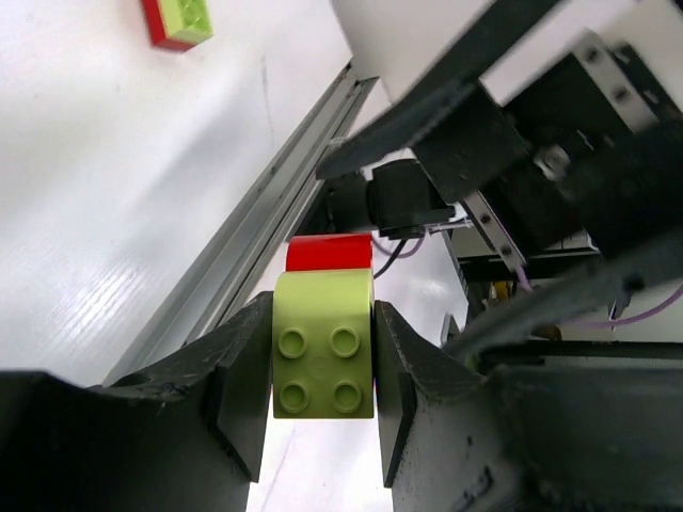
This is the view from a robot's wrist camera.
camera range gap pixel <467, 126> over the lime brick at <323, 357> - 71 millimetres
point-to-point distance pixel <467, 126>–the lime brick at <323, 357> - 138 millimetres
pixel <302, 404>/pixel <10, 134> farther from lens - pixel <10, 134>
depth order pixel <421, 288> vs pixel <546, 131> - farther - pixel <421, 288>
dist pixel <302, 404> to pixel <10, 134> - 253 millimetres
pixel <18, 139> depth - 254 millimetres
pixel <430, 101> z distance from camera - 172 millimetres
